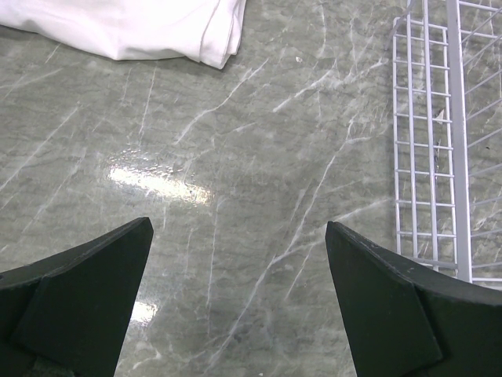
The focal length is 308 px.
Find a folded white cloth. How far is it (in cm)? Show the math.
Pixel: (156, 27)
Edges: (42, 34), (241, 34)
Span in the image = 241 − 42 = 199 px
Real span ≈ 17.9 cm
Depth = focal length × real span / span in the image = 308 × 17.9 / 199 = 27.7 cm
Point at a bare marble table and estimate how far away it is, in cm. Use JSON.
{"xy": [234, 118], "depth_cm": 30.5}
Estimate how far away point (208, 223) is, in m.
0.286
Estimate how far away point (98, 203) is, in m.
0.272
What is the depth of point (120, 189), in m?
0.276
